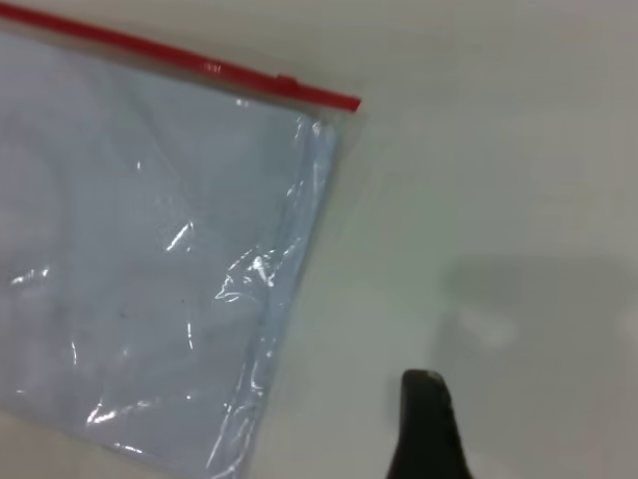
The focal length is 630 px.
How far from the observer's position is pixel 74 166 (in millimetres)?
386

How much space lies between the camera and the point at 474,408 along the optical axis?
33.5 cm

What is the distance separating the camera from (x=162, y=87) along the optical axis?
0.383 metres

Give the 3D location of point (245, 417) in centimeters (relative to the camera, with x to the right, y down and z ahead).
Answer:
(-4.1, 9.9, 35.4)

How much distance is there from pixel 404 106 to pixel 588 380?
17.6cm

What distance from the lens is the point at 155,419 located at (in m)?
0.361

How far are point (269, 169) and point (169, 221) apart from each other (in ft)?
0.218

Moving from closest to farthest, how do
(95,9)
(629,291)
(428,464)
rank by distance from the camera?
(428,464)
(629,291)
(95,9)

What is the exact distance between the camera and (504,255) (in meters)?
0.342

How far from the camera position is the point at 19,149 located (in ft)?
1.290

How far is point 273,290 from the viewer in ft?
1.176

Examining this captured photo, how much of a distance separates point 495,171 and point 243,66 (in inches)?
6.25

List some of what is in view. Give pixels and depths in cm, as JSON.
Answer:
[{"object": "zipper", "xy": [166, 54], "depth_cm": 38.5}, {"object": "bag", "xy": [145, 248], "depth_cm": 37.3}]

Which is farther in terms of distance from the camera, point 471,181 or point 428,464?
point 471,181

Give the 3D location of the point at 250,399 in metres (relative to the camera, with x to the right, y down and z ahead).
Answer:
(-0.038, 0.089, 0.354)

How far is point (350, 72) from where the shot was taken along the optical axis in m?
0.367

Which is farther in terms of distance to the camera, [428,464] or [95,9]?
[95,9]

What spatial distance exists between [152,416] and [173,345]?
1.62 inches
